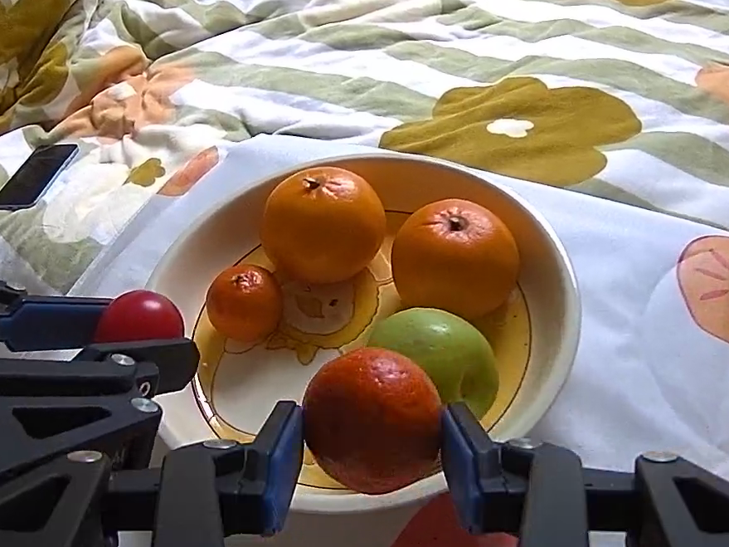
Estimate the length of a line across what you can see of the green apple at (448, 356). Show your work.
True size ~ 5.0 cm
Opposite edges: (391, 314), (497, 393)
Apparent size = sqrt((497 - 391)**2 + (393 - 314)**2) = 132 px
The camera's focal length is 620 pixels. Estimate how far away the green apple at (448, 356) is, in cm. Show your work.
Distance = focal length * true size / apparent size = 620 * 5.0 / 132 = 23.5 cm
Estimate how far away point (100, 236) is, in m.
0.644
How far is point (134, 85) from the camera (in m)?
0.916
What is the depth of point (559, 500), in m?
0.080
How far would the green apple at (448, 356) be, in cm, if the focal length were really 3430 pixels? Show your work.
Distance = focal length * true size / apparent size = 3430 * 5.0 / 132 = 129.9 cm
